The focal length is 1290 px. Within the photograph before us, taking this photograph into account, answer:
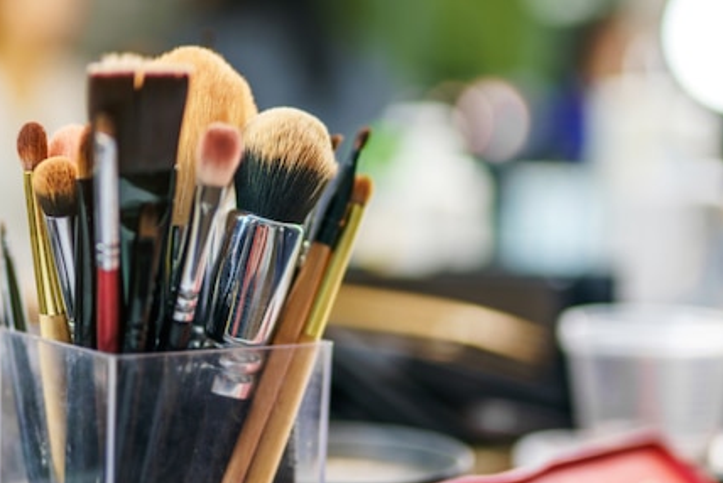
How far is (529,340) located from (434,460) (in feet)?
1.24

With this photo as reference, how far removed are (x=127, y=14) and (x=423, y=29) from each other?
1.33m

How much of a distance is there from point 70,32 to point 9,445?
2.31 meters

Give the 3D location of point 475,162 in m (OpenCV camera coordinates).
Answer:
(0.19, -0.13, 2.16)

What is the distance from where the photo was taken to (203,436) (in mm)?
387

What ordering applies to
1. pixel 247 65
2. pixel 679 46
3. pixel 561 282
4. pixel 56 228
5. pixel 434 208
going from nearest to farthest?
pixel 56 228, pixel 561 282, pixel 679 46, pixel 434 208, pixel 247 65

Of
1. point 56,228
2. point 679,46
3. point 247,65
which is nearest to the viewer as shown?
point 56,228

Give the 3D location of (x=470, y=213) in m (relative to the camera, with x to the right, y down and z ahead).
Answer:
(0.16, -0.04, 1.95)

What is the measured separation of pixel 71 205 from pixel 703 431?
0.46 m

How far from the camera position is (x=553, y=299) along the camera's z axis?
3.14ft

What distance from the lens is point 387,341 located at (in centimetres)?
89

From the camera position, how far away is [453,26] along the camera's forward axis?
5706 mm

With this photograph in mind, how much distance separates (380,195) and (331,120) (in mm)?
501

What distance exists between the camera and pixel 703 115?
4.74ft

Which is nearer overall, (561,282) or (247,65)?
(561,282)

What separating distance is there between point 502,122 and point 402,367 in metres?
2.13

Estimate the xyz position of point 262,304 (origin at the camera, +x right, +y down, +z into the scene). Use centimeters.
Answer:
(-3, 2, 39)

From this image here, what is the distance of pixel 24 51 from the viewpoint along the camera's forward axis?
239 cm

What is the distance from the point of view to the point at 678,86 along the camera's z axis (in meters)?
1.47

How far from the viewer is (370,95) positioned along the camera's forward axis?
8.18 feet

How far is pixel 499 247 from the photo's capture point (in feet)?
6.68

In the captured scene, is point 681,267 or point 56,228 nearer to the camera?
point 56,228

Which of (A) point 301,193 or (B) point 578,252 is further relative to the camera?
(B) point 578,252
